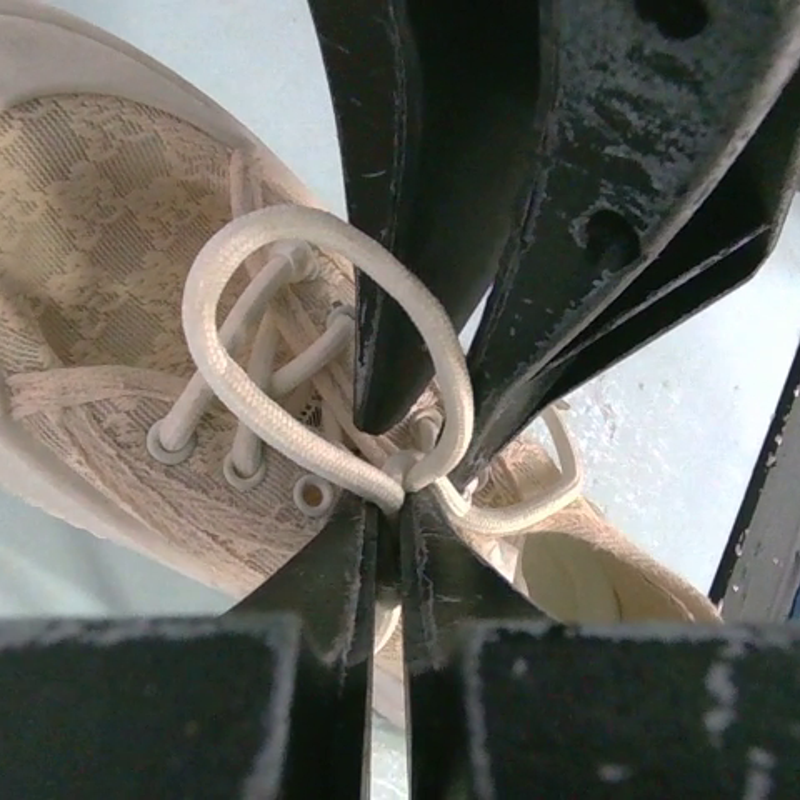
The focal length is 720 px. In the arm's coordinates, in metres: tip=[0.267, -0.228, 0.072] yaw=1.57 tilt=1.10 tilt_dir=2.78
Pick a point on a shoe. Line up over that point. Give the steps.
Shoe: at (4, 200)
Where the gripper would land: (262, 484)
Gap right in the picture ≈ -0.072 m
Gap up in the picture ≈ 0.053 m
Picture right, in the arm's axes = (cos(yaw), sin(yaw)) = (cos(1.57), sin(1.57)) = (0.001, 1.000)
Picture up, in the arm's axes = (-sin(yaw), cos(yaw)) = (-1.000, 0.001)
Move = gap right × picture right + gap up × picture up = -0.072 × (0.001, 1.000) + 0.053 × (-1.000, 0.001) = (-0.053, -0.072) m
Target = tip + move = (0.267, -0.228) + (-0.053, -0.072) = (0.214, -0.300) m
Distance to move = √((-0.053)² + (-0.072)²) = 0.089 m
Lined up before moving (within 0.02 m)? 0.089 ≥ 0.02, so no
